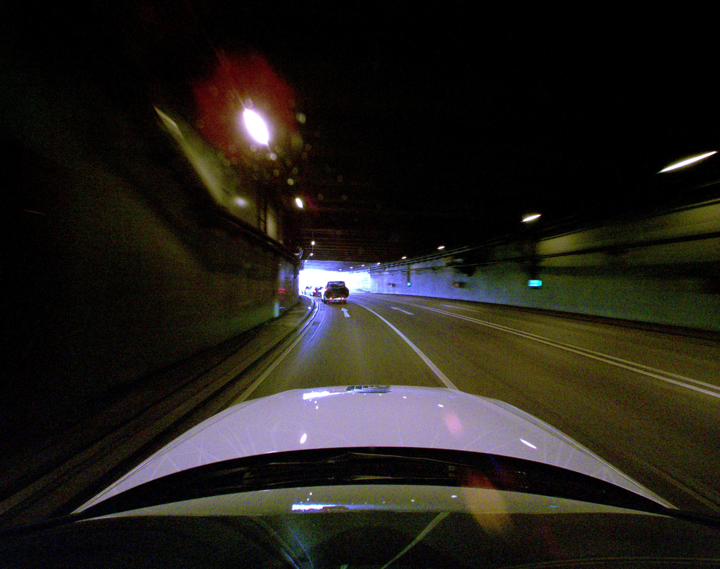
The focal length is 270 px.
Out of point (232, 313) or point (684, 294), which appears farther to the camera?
point (684, 294)

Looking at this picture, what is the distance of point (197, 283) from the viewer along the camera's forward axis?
5.72 m

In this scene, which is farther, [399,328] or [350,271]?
[350,271]

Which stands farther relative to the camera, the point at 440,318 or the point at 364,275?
the point at 364,275

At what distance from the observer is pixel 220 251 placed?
22.0 feet

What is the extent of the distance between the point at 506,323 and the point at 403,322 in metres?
3.66

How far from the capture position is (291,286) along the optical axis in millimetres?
16534

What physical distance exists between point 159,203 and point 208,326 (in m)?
2.79

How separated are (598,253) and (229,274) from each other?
1364 cm

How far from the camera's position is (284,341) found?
744cm

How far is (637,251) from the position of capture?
30.9 ft

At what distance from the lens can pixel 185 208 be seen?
534cm

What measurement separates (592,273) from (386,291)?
99.2 ft

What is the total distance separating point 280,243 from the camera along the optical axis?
12870 millimetres

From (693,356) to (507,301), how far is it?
39.5ft

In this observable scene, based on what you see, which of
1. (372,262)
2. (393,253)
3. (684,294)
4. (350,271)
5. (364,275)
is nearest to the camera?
(684,294)

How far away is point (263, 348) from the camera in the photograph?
20.8 ft

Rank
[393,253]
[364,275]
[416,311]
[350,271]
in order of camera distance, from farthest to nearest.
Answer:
[350,271]
[364,275]
[393,253]
[416,311]

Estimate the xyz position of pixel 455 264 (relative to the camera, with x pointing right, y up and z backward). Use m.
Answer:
(7.60, 1.53, -22.56)

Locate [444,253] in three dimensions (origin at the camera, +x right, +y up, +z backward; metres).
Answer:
(7.57, 2.76, -25.53)

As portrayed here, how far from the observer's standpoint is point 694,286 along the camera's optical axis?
7.81m

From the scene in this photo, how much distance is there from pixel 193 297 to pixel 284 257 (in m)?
7.76

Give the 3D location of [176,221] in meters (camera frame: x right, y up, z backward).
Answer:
(-3.52, 1.14, -5.04)
